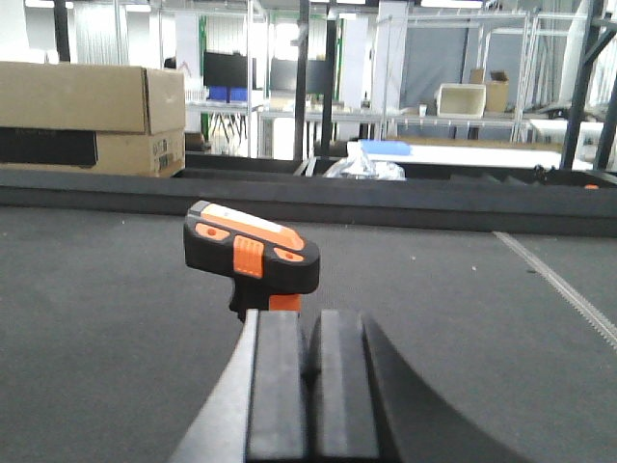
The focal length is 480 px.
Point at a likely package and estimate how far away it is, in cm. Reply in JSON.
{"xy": [78, 118], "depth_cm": 98.5}
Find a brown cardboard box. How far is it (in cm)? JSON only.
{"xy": [71, 96], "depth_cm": 97.3}
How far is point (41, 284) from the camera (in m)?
0.665
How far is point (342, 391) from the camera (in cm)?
8.7
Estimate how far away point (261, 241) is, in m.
0.344
